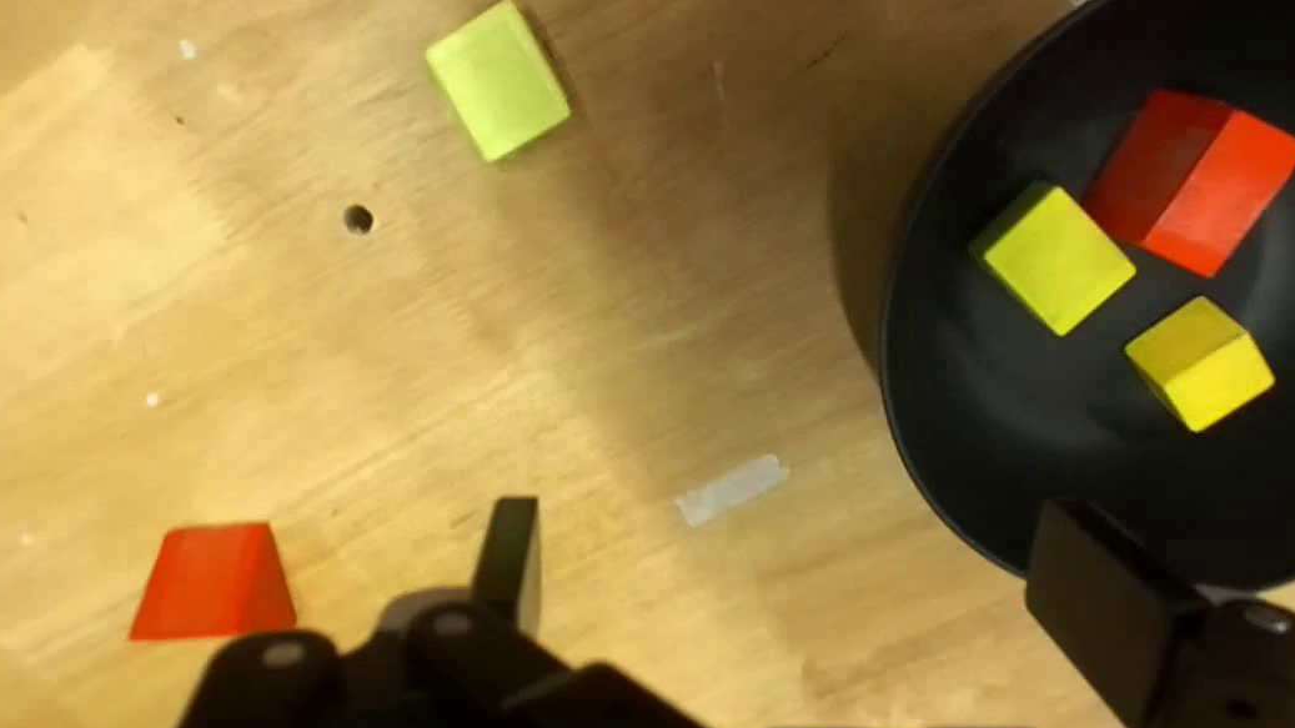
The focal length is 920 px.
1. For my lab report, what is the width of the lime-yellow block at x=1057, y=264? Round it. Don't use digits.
Four centimetres.
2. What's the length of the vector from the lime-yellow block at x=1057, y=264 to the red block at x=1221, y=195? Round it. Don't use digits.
Four centimetres.
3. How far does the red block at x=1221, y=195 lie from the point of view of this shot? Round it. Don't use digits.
Twenty-five centimetres.
